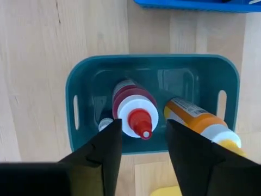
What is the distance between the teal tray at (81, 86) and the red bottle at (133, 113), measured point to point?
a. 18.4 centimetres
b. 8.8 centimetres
b.
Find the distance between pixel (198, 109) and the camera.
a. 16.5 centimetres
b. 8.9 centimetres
a.
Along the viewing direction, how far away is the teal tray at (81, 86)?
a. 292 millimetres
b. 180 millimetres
b.
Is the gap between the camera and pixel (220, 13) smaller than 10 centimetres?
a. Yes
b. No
b.
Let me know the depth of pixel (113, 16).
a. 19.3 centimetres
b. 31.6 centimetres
a.
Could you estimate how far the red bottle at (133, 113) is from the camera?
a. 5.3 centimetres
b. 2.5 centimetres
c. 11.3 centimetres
c.
